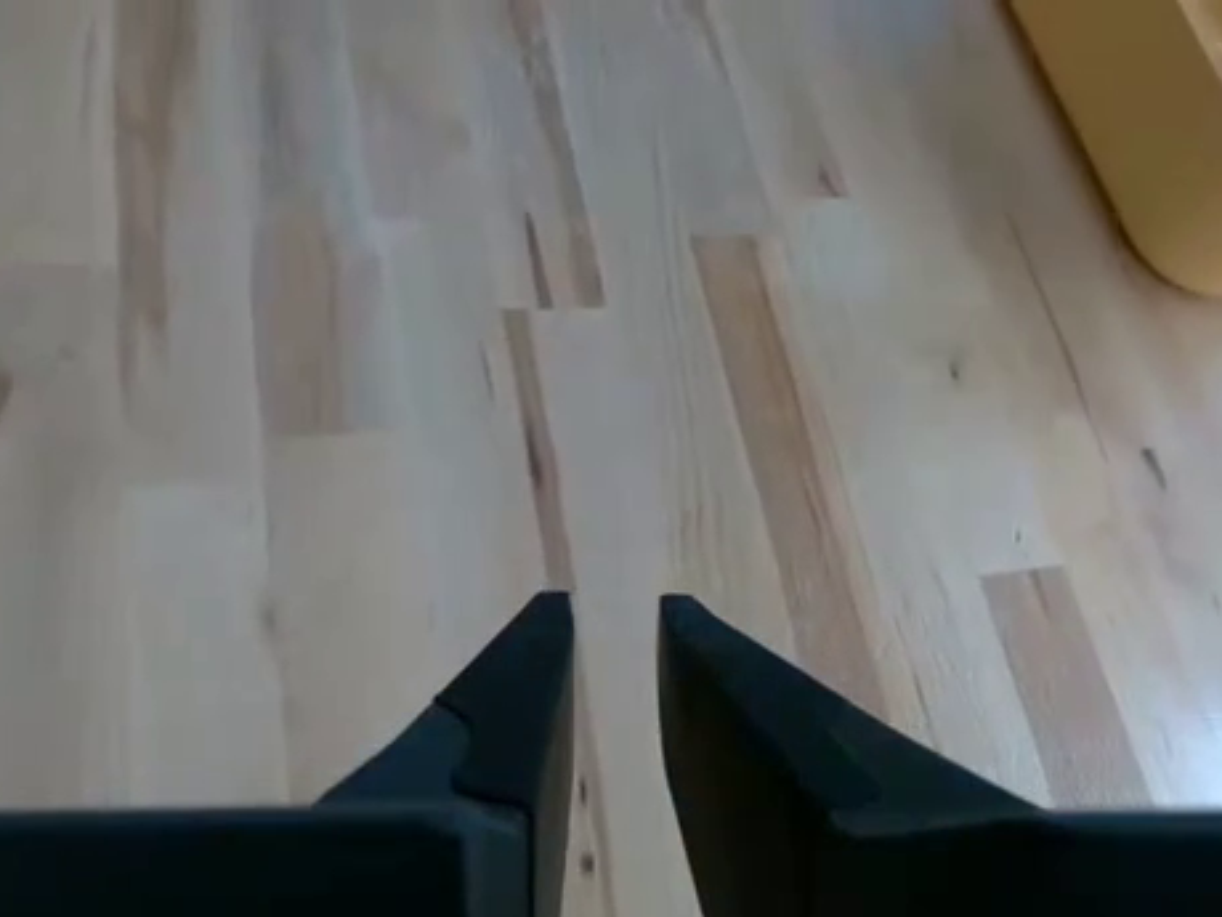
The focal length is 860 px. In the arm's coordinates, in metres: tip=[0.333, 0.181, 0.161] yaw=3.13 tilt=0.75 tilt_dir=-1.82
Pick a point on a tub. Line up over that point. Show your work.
Tub: at (1212, 160)
Going straight down, the gripper lands at: (456, 736)
Offset right in the image ≈ 0.331 m
Offset up in the image ≈ 0.255 m
Image right, in the arm's axes = (cos(yaw), sin(yaw)) = (cos(3.13), sin(3.13)) = (-1.000, 0.012)
Image up, in the arm's axes = (-sin(yaw), cos(yaw)) = (-0.012, -1.000)
Move = offset right × image right + offset up × image up = 0.331 × (-1.000, 0.012) + 0.255 × (-0.012, -1.000) = (-0.334, -0.251) m
New position = tip + move = (0.333, 0.181) + (-0.334, -0.251) = (-0.001, -0.070) m
Distance to move = √((-0.334)² + (-0.251)²) = 0.418 m
Lined up to begin with (within 0.02 m)? 0.418 ≥ 0.02, so no
